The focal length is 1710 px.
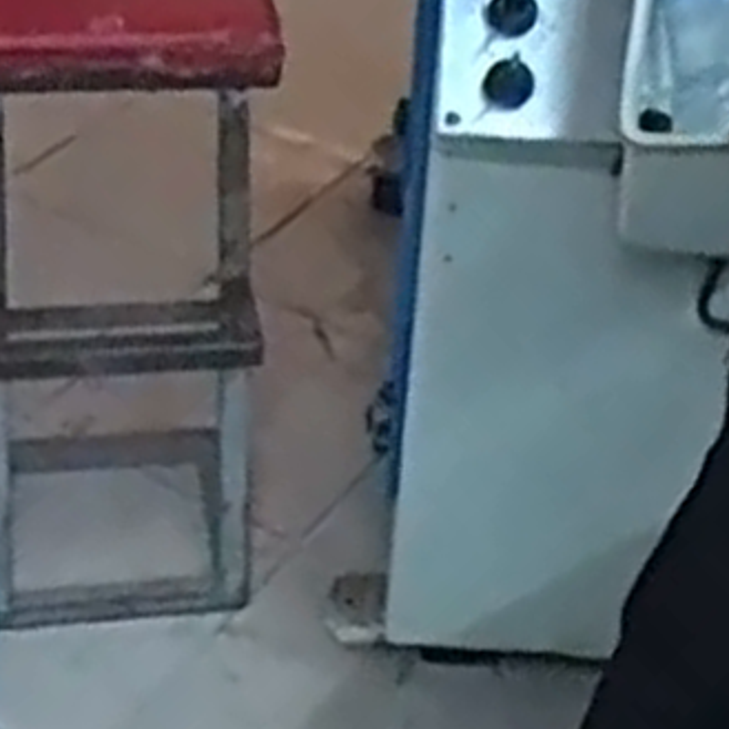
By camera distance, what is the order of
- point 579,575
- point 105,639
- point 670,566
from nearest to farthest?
point 670,566 → point 579,575 → point 105,639

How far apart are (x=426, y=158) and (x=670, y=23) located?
0.26 metres

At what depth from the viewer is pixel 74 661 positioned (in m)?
1.85

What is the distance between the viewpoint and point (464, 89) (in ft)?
4.61

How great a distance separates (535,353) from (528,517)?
20.1 centimetres

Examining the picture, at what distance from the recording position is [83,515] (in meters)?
2.14

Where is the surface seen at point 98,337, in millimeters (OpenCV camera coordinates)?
(-267, -28, 1741)

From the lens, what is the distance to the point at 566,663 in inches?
70.67

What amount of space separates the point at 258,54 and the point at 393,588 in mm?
582

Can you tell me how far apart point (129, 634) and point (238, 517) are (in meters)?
0.17

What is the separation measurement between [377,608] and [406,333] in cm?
33.7

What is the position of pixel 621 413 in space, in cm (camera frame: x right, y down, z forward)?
(23.9, 4.5, 159.1)

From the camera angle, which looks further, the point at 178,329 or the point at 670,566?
the point at 178,329

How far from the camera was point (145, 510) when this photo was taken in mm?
2159

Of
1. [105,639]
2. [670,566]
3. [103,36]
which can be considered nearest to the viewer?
[670,566]

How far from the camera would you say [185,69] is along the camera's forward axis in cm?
154.7

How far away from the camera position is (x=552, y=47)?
1362 mm

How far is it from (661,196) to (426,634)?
59.6 cm

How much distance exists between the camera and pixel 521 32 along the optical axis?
136.6cm

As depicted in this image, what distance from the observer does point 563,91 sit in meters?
1.38

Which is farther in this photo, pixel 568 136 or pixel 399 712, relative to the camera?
pixel 399 712

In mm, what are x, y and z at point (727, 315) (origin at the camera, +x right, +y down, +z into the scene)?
(311, -41, 1454)

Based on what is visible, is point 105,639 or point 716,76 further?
point 105,639
